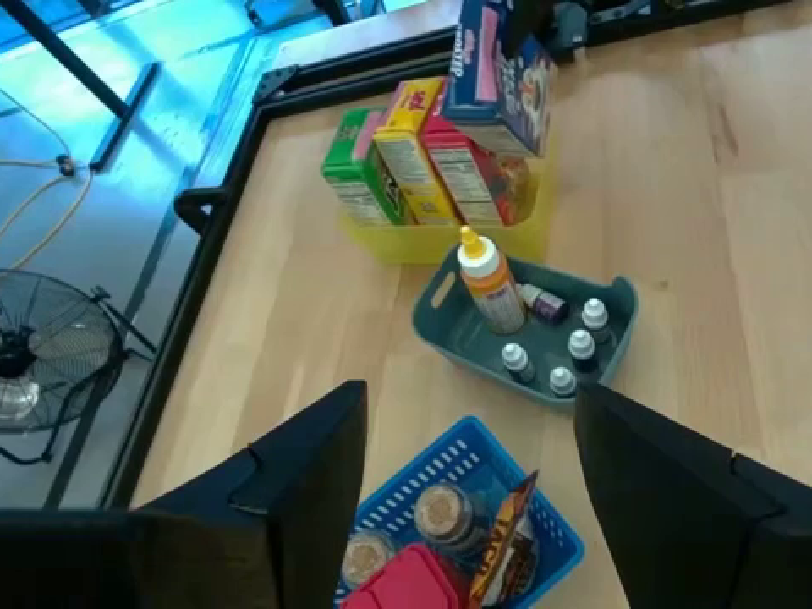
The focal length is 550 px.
Input: For the cereal box @ <356, 175>, the stationary target, which direction must the white-capped bottle @ <513, 356> be moved horizontally in the image?
Output: Left.
Input: If the robot picked up the white-capped bottle @ <513, 356> and carried it over to the cereal box @ <356, 175>, would it move up or down in the image?
Output: Up.
